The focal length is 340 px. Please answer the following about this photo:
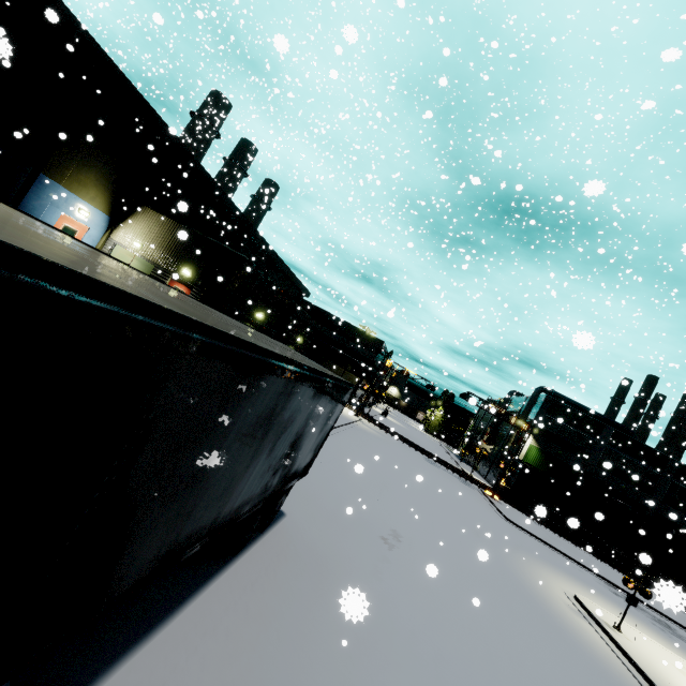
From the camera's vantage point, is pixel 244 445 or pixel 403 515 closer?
pixel 244 445

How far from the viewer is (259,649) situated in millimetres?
5145

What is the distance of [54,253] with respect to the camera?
73.4 inches

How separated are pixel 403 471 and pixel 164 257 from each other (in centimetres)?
2086

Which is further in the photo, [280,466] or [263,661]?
[280,466]

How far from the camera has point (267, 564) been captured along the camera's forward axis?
7.07 m

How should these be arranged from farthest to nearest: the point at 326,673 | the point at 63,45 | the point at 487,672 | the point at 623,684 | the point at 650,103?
the point at 63,45, the point at 623,684, the point at 487,672, the point at 326,673, the point at 650,103

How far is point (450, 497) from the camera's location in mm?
25219

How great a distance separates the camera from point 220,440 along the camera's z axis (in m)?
3.59

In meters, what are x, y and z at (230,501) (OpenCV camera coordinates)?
(-1.59, 2.25, 4.87)

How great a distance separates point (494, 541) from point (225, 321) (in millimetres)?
21486

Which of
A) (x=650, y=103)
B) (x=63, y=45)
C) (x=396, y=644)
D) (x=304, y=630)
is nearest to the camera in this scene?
(x=650, y=103)

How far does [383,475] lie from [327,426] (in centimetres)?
1317

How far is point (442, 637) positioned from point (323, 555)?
324cm

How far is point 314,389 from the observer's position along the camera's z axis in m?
5.96

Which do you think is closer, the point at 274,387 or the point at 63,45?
the point at 274,387

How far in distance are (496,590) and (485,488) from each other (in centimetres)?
3163

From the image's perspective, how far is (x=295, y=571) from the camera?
7.33 metres

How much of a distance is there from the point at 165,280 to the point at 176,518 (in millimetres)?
16712

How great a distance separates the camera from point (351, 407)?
149ft

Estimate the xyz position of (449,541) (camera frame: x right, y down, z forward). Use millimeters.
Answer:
(4703, 8768, 15125)

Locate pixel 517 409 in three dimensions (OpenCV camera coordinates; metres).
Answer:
(29.04, 11.17, 57.19)

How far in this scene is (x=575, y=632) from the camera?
12859 millimetres
